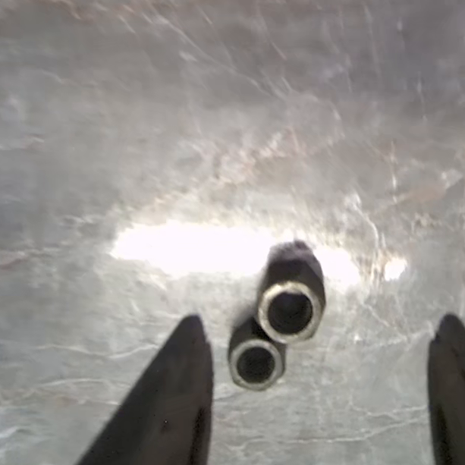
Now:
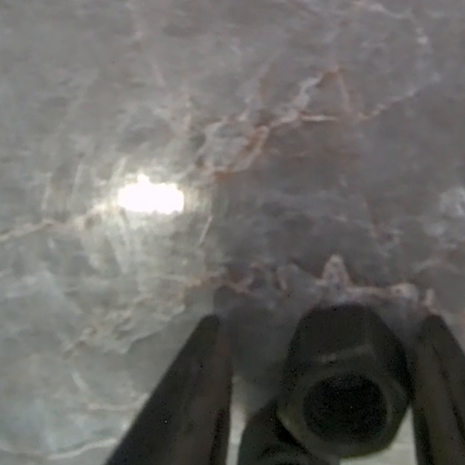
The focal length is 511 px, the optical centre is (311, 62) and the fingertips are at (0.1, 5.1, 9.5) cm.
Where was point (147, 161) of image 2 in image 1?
[188, 175]
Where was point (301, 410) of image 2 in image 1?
[266, 313]
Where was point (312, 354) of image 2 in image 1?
[274, 281]
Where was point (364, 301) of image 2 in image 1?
[302, 258]
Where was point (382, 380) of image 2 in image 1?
[312, 296]
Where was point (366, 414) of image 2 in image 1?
[301, 316]
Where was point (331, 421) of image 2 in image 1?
[282, 320]
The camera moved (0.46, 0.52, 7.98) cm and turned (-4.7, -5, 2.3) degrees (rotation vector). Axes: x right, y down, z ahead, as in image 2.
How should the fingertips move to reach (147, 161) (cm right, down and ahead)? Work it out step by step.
In image 1: (188, 175)
Lens distortion: small
With the camera's turn undone = (188, 175) rotated by (4.7, 5, -2.3) degrees = (239, 134)
Disparity in x = 239 - 147 = 92 px
Pixels from centre = 239 - 311 = -72 px
Depth = (focal length × move right - pixels from centre × move ahead) / disparity = (511 × 0.46 - (-72) × 7.98) / 92 = (235.06 - (-574.56)) / 92 = 809.62 / 92 = 8.8 cm
Right of the camera = (x - centre x) × depth / focal length = (147 - 311) × 8.8 / 511 = -2.8 cm
Down from the camera = (y - centre y) × depth / focal length = (161 - 62) × 8.8 / 511 = 1.7 cm
Offset = (right, down, depth) - fingertips = (-2.8, 1.7, 8.8) - (0.1, 5.1, 9.5) = (-2.9, -3.4, -0.7) cm
Between the fingers? no
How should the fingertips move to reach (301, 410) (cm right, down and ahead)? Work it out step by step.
In image 1: (266, 313)
Lens distortion: small
With the camera's turn undone = (266, 313) rotated by (4.7, 5, -2.3) degrees = (320, 263)
Disparity in y = 263 - 410 = -147 px
Pixels from centre = 263 - 62 = 201 px
Depth = (focal length × move down - pixels from centre × move ahead) / disparity = (511 × 0.52 - 201 × 7.98) / (-147) = (265.72 - 1603.98) / (-147) = -1338.26 / (-147) = 9.1 cm
Right of the camera ≈ -0.2 cm
Down from the camera ≈ 5.8 cm
Offset = (right, down, depth) - fingertips = (-0.2, 5.8, 9.1) - (0.1, 5.1, 9.5) = (-0.3, 0.7, -0.4) cm
Between the fingers? yes
